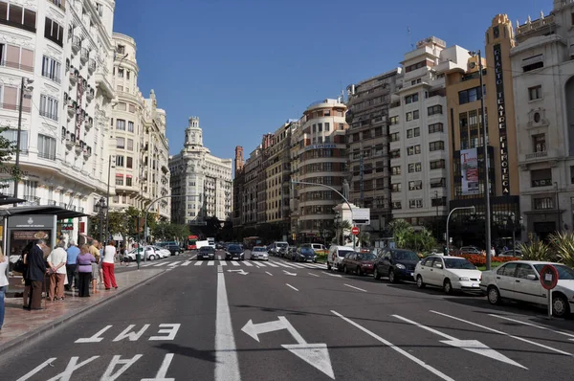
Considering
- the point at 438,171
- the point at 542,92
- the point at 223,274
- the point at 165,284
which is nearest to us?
the point at 165,284

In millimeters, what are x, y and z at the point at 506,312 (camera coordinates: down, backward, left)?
(3216, -12641, -5789)

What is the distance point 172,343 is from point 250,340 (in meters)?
1.32

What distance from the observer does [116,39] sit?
7331 cm

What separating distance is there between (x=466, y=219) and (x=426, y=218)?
6.74 meters

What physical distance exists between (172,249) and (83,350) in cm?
5894

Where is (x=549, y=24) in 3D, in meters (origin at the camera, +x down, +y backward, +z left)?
(-20.35, -58.78, -32.20)

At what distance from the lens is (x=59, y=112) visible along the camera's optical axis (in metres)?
36.0

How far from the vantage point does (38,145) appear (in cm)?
3341

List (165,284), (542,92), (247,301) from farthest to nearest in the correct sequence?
1. (542,92)
2. (165,284)
3. (247,301)

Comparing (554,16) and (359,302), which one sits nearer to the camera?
(359,302)

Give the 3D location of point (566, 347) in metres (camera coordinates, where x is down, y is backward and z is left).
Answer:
(2.64, -8.05, -4.70)

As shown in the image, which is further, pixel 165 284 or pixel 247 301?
pixel 165 284

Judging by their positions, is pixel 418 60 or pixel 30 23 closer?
pixel 30 23

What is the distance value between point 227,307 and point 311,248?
1354 inches

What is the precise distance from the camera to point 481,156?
6278 cm

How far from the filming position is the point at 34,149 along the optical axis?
3284cm

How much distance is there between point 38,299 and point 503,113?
6043 centimetres

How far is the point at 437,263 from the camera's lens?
18.7 metres

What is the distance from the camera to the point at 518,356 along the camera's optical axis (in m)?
7.30

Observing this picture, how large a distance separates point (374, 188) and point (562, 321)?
226 ft

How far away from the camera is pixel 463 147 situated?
6419 centimetres

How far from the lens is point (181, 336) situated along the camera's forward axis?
876 centimetres
